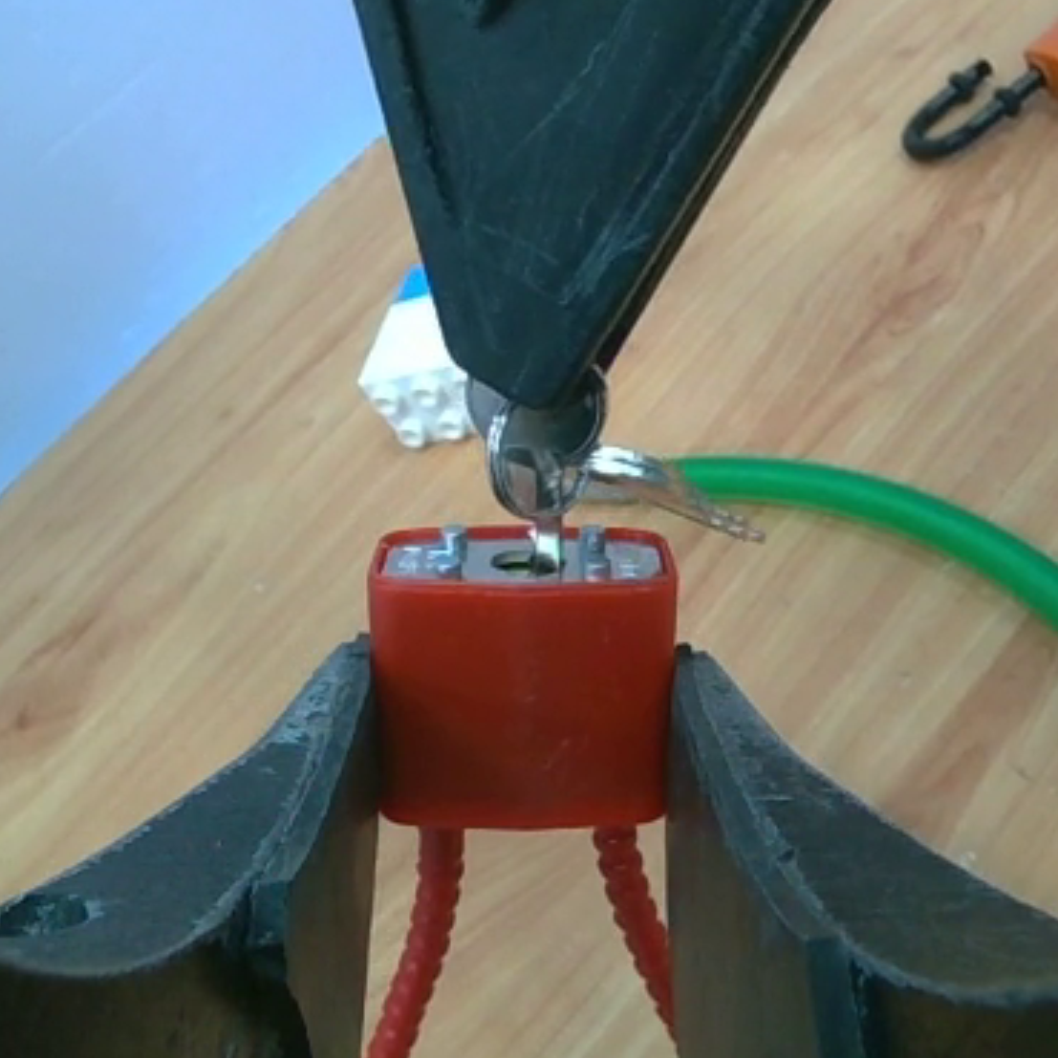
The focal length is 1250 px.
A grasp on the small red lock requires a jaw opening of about 3.1 cm.
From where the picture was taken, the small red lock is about 13.1 cm away.
